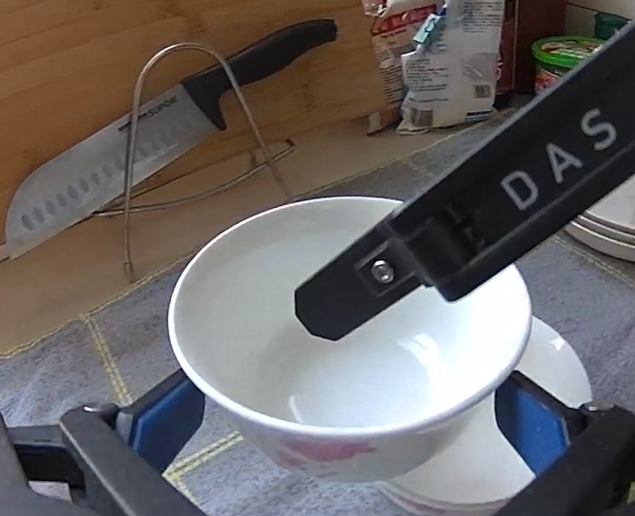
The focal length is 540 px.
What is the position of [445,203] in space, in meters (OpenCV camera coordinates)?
(0.020, -0.008, 0.083)

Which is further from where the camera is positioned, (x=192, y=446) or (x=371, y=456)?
(x=192, y=446)

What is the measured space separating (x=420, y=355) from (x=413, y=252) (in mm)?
96

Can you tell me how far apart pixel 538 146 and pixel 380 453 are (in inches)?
3.08

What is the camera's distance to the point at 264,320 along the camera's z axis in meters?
0.182

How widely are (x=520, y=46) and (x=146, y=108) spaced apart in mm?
421

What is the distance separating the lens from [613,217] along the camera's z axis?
35.5cm

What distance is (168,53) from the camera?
13.27 inches

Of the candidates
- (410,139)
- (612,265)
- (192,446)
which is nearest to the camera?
(192,446)

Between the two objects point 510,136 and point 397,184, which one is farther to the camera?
point 397,184

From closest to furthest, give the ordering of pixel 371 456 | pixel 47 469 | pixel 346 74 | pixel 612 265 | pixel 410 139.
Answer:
pixel 47 469 < pixel 371 456 < pixel 612 265 < pixel 346 74 < pixel 410 139

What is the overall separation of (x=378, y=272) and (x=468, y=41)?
18.04 inches

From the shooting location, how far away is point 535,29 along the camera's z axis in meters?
0.547

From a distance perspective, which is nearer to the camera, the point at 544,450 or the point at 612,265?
the point at 544,450

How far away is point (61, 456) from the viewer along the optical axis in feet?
0.299

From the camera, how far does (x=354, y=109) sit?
0.444 m

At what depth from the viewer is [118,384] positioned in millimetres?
303

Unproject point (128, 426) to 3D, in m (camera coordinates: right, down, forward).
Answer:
(-0.041, 0.036, 0.107)

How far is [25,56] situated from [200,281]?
27.2 cm

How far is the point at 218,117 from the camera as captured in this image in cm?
38.6

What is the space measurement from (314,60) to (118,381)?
0.285 metres

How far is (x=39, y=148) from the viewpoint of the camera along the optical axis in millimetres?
338

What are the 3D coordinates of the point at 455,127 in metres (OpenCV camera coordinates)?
(0.139, -0.133, 0.528)
